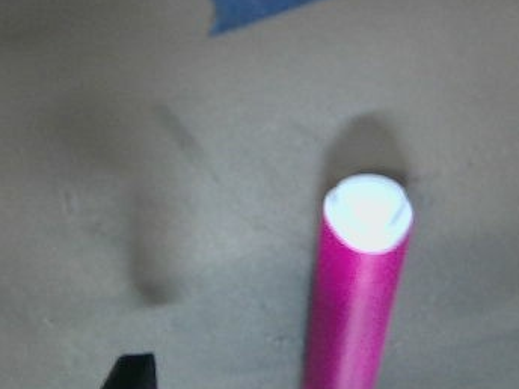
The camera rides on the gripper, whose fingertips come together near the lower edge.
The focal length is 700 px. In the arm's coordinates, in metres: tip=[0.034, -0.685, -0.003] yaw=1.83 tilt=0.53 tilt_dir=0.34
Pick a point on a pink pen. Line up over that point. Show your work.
Pink pen: pixel (352, 358)
Where the gripper would land: (368, 372)
Offset right in the image ≈ -0.006 m
Offset up in the image ≈ 0.022 m
Image right, in the arm's axes = (cos(yaw), sin(yaw)) = (cos(1.83), sin(1.83)) = (-0.256, 0.967)
Image up, in the arm's axes = (-sin(yaw), cos(yaw)) = (-0.967, -0.256)
Move = offset right * image right + offset up * image up = -0.006 * (-0.256, 0.967) + 0.022 * (-0.967, -0.256) = (-0.020, -0.011) m
Target = tip + move = (0.034, -0.685) + (-0.020, -0.011) = (0.014, -0.696) m
Length of the move = sqrt((-0.020)^2 + (-0.011)^2) = 0.023 m
Lined up already (within 0.02 m)? 0.023 >= 0.02, so no
